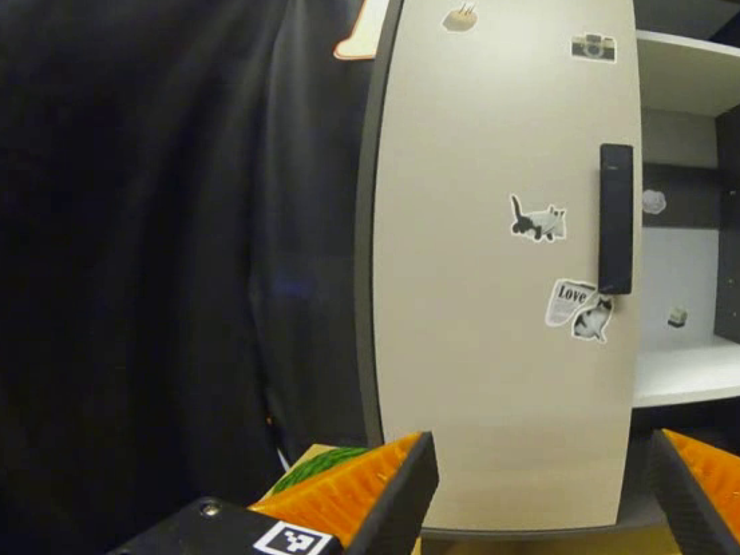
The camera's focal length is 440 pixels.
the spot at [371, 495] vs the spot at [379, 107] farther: the spot at [379, 107]
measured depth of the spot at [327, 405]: 93.0 cm
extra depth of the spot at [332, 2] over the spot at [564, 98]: 49.2 cm
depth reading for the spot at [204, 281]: 77.6 cm
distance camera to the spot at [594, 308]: 34.8 cm
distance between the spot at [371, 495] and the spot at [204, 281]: 73.9 cm
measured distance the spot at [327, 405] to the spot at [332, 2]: 103.4 cm
